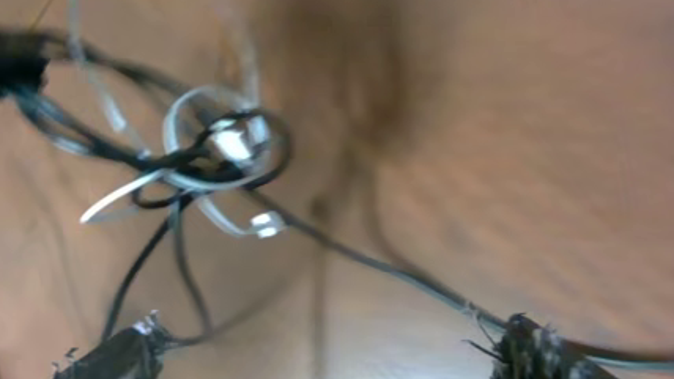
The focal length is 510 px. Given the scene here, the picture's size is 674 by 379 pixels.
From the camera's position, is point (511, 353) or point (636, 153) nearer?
point (511, 353)

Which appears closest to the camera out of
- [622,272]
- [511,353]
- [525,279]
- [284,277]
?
[511,353]

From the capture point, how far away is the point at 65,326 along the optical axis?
45.1cm

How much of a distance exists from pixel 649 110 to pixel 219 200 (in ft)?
0.924

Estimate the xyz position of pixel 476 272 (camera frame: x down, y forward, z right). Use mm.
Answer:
(44, 272, 72)

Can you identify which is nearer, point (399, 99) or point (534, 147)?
point (534, 147)

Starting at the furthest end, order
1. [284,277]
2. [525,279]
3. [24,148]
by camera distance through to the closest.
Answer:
[24,148] → [284,277] → [525,279]

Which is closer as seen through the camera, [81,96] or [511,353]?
[511,353]

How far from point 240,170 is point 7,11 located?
630 millimetres

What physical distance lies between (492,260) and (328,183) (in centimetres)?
11.9

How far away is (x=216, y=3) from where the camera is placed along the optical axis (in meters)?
0.472

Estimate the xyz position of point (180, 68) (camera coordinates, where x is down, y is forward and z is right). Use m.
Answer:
(-0.114, 0.471, -0.147)

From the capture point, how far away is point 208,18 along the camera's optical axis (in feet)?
1.548

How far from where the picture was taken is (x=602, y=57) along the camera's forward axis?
270 millimetres

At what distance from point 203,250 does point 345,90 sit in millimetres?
160

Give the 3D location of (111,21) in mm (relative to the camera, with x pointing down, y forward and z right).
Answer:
(-196, 577, -263)

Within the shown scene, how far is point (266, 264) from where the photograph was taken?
34.7cm

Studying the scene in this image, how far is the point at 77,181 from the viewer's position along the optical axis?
1.681ft

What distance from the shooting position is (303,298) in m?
0.324

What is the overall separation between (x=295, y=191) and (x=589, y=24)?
201 millimetres

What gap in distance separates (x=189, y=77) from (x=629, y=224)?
1.199 feet

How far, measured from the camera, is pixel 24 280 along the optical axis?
51.3 centimetres

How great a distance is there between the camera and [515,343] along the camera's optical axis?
90mm
